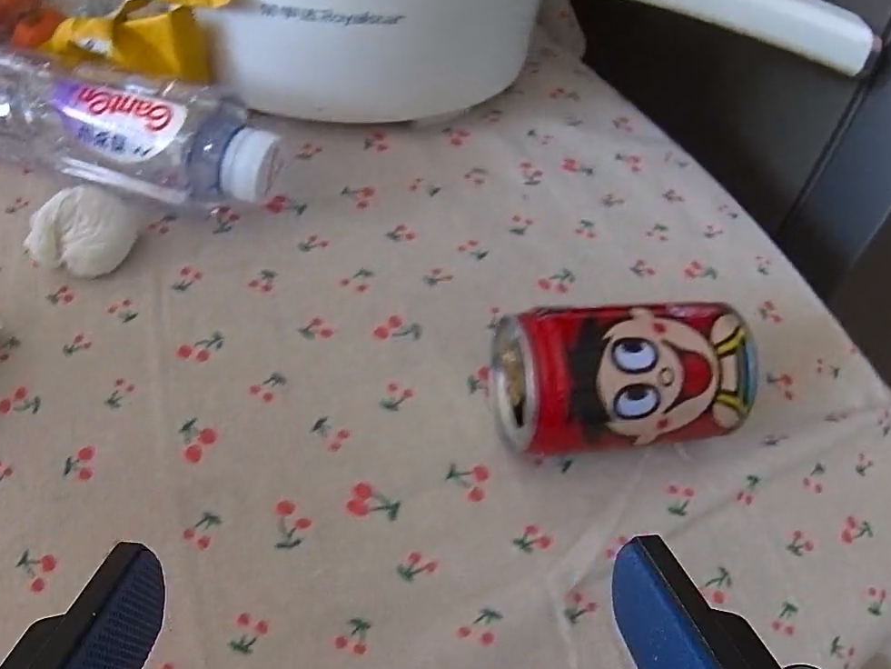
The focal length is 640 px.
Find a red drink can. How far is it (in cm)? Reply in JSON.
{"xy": [581, 379], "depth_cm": 19.3}
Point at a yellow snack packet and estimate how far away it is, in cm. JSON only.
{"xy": [167, 43], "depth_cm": 26.9}
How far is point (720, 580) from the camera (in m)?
0.20
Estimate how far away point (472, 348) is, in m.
0.25
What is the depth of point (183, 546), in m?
0.20
